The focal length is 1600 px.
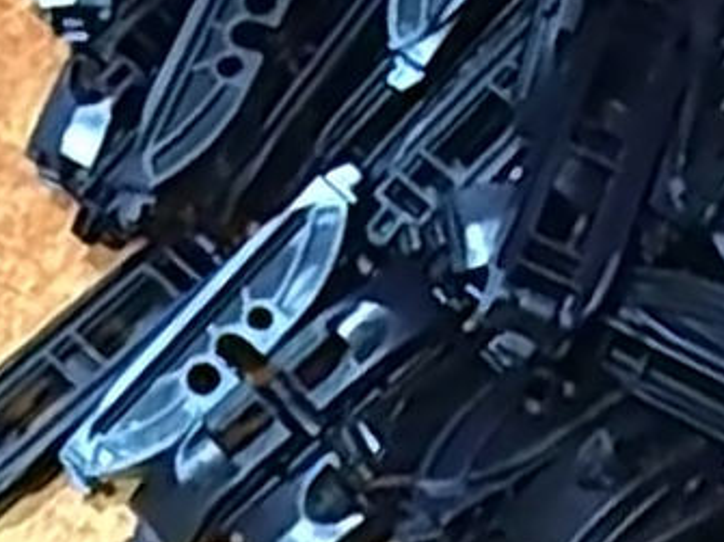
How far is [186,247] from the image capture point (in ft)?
1.10

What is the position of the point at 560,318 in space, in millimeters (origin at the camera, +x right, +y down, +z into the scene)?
(31, 7, 249)

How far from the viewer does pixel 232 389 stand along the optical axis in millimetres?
317

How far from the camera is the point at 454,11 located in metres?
0.33

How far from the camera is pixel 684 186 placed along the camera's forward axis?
277mm

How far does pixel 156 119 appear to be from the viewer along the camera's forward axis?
1.056 feet

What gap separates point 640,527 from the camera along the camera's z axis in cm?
27.6

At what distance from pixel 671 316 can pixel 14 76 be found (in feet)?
0.59

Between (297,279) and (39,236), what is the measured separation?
0.229 feet

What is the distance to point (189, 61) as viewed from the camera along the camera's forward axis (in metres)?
0.33

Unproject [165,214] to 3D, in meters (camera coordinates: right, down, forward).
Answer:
(-0.041, -0.012, 0.333)

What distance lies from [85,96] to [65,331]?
0.06m

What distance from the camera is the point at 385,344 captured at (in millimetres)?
312

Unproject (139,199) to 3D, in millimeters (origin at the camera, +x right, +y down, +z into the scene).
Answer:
(-44, -14, 320)

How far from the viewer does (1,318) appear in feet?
1.14
